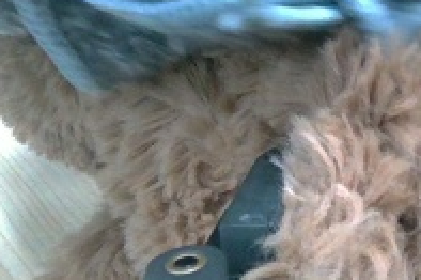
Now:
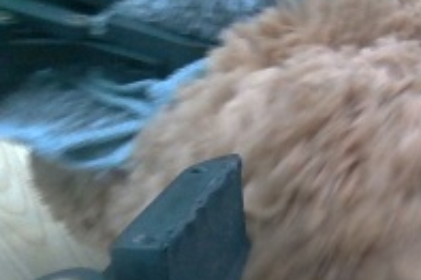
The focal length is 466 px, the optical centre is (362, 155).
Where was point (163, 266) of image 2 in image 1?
on the gripper
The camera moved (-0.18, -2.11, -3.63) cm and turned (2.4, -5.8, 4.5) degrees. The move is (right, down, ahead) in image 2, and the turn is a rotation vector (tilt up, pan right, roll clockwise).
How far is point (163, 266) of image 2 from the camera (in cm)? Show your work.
Match in image 1: it moves with the camera, so can't triangulate
Estimated depth ≈ 6.4 cm
